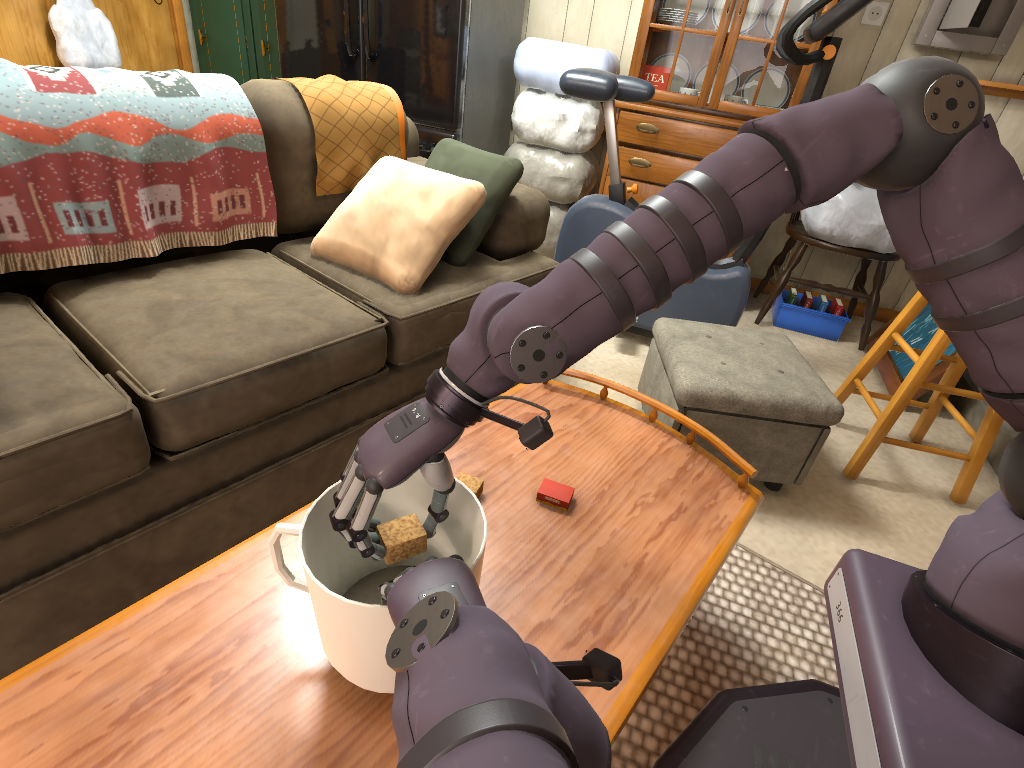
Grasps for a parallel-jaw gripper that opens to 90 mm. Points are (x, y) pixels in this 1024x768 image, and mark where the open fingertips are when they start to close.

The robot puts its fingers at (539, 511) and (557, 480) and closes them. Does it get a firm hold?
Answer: Yes

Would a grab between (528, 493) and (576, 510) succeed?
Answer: Yes

